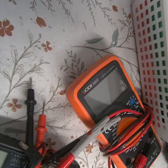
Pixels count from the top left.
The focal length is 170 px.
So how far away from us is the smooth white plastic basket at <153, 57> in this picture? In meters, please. 0.224 m
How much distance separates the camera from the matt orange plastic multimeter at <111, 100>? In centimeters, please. 21.6 cm
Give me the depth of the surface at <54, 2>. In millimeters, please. 230 mm
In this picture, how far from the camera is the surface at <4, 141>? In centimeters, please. 18.2 cm
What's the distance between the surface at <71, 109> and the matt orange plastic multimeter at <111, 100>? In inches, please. 2.2 in
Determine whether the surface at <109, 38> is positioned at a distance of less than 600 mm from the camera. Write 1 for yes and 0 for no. 1
